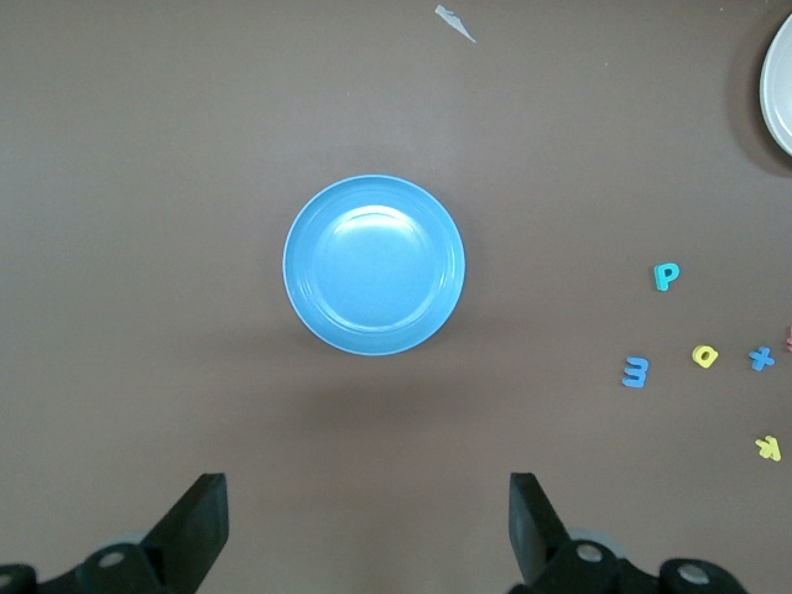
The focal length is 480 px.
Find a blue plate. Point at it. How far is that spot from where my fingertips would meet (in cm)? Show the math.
Where the fingertips would meet: pixel (369, 483), depth ≈ 16.4 cm
Blue plate: pixel (373, 254), depth ≈ 53.8 cm
Forward = object depth − fingertip depth = 53.8 − 16.4 = 37.4 cm
Right of the fingertips ≈ -2.0 cm
Down from the fingertips ≈ -11.6 cm
Straight-line distance = √(forward² + right² + down²) = √(37.4² + (-2.0)² + (-11.6)²) = 39.2 cm
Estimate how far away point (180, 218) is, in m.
0.53
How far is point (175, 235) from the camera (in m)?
0.53
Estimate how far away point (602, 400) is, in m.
0.58
